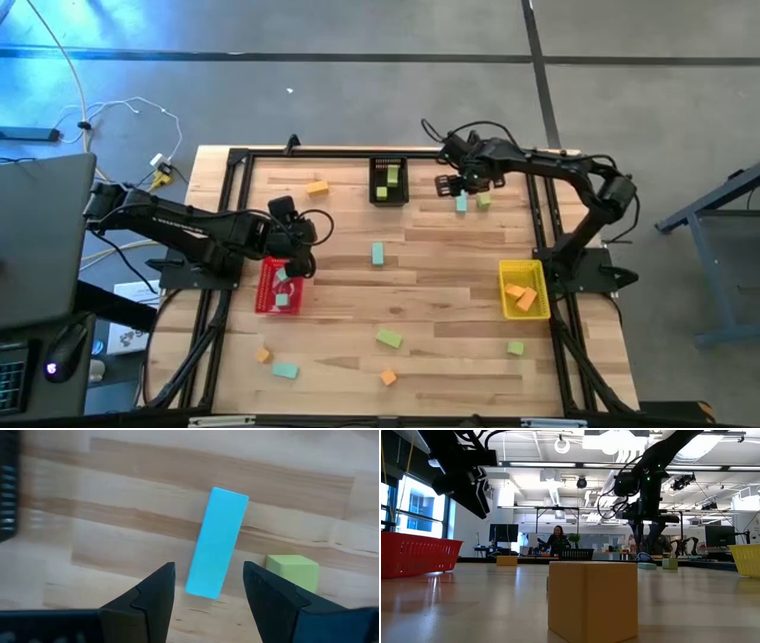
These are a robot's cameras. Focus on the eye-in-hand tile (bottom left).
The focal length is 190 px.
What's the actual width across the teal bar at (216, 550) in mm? 31
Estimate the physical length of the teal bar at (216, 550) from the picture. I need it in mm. 91
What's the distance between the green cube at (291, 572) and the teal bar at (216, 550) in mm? 60
